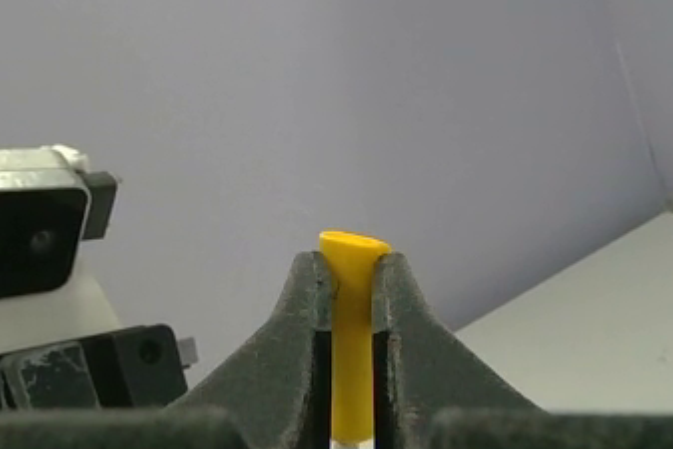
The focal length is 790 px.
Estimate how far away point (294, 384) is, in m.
0.086
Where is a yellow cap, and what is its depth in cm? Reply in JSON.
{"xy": [350, 254], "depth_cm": 13.7}
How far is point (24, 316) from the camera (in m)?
0.242
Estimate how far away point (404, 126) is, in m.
0.835
